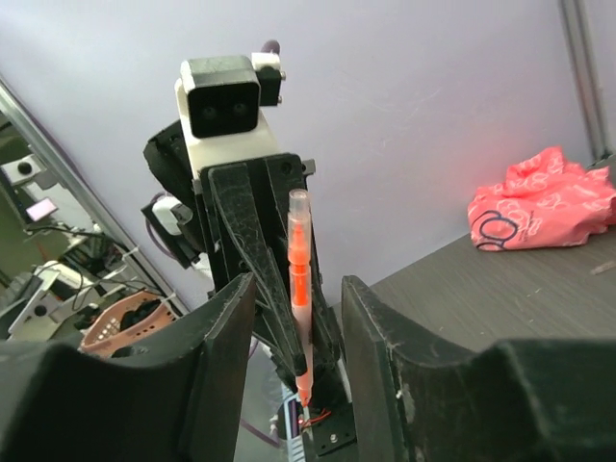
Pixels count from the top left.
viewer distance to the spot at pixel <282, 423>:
0.649 metres.
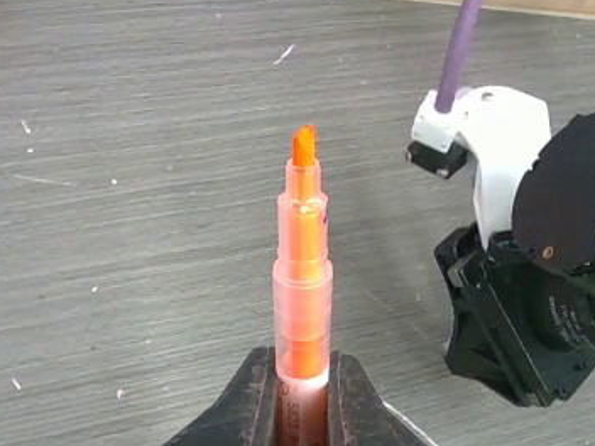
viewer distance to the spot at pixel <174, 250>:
0.414 metres.
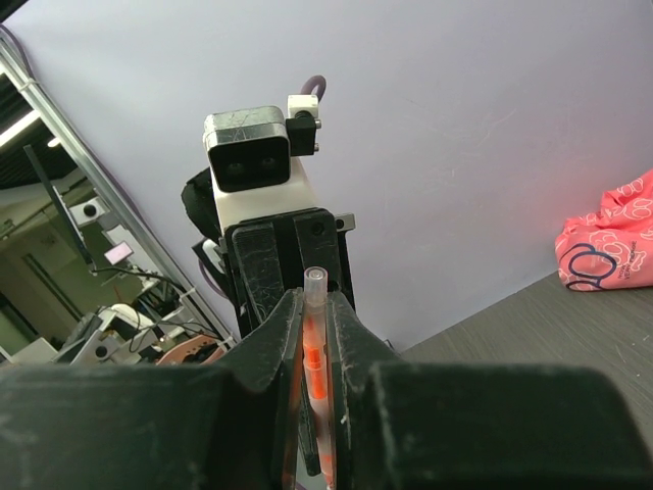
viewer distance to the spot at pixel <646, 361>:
0.504 metres.
